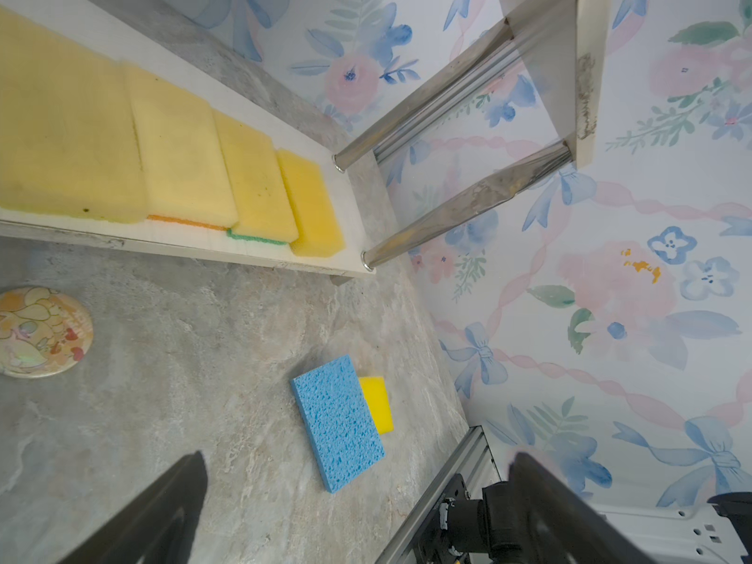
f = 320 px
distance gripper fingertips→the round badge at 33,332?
Approx. 23.9 cm
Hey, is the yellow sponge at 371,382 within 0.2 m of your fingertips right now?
No
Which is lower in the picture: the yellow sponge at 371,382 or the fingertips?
The fingertips
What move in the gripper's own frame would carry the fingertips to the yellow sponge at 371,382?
Right: 2.5 cm, down: 22.0 cm, forward: 28.0 cm
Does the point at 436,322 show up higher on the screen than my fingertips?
Yes
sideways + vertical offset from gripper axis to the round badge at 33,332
Left: 20.8 cm, down: 2.7 cm
